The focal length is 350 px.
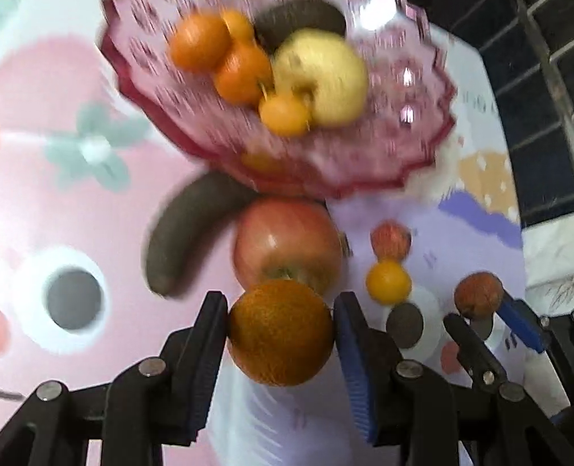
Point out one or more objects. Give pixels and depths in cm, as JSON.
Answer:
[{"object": "orange", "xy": [281, 333], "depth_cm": 11.0}]

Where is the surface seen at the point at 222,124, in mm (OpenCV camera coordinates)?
(-43, -73, 226)

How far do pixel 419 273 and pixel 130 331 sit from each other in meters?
0.230

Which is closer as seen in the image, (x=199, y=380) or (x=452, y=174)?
(x=199, y=380)

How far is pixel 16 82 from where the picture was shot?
0.198 m

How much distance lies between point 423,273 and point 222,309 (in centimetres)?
22.2

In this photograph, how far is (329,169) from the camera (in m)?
0.211

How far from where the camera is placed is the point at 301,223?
0.191m

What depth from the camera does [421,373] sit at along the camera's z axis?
7.7cm

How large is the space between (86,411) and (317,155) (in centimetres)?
20.5

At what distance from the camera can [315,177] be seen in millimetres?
195

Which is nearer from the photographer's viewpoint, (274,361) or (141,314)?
(274,361)

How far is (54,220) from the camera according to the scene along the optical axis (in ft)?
0.642

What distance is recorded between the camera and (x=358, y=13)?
0.936 feet

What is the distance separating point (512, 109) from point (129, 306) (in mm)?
646

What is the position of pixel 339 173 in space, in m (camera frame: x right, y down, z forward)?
(0.031, -0.036, 0.208)

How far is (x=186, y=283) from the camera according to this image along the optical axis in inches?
8.65

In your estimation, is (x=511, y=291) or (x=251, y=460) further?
(x=511, y=291)
